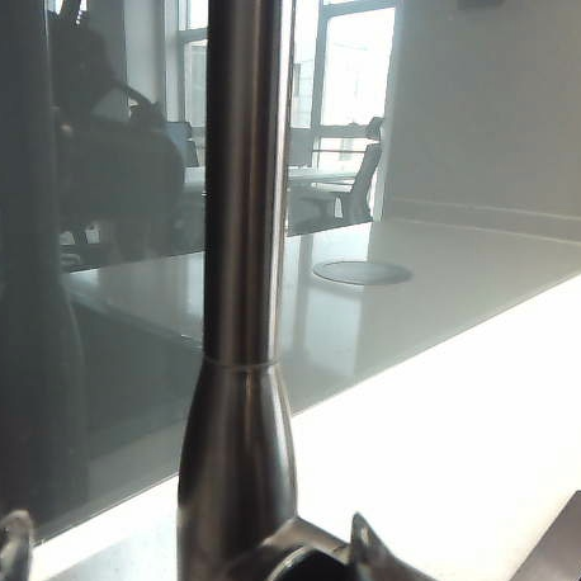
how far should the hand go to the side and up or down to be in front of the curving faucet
1 centimeter to the right, 8 centimeters down
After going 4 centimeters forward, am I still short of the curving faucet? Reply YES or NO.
YES
